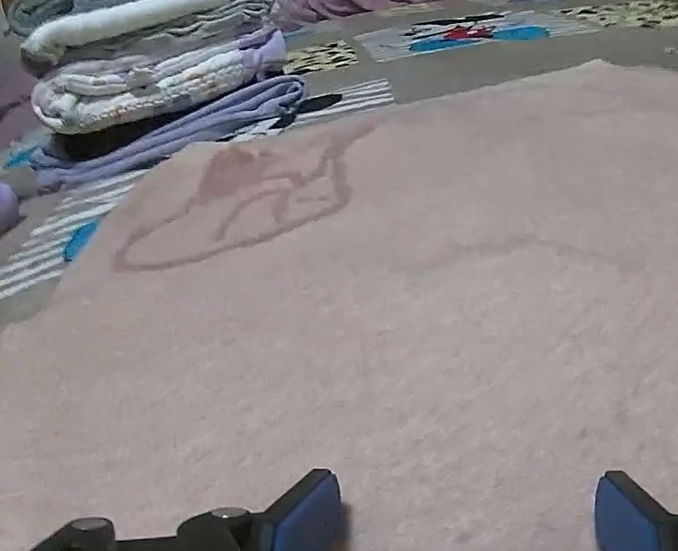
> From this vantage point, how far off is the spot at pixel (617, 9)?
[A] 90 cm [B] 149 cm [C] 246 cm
[A] 90 cm
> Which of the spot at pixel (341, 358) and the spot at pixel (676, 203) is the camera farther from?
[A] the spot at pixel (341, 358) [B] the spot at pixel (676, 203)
[B] the spot at pixel (676, 203)
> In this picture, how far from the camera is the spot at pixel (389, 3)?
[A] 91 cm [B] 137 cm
[B] 137 cm
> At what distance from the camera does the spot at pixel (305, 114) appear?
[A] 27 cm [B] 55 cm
[B] 55 cm
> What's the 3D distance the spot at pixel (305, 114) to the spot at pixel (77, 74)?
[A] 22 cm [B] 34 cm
[A] 22 cm
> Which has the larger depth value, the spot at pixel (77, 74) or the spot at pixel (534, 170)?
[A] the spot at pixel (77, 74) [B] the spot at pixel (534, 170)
[A] the spot at pixel (77, 74)
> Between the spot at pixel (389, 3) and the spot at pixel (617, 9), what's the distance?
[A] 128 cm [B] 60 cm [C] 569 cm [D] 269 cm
[B] 60 cm
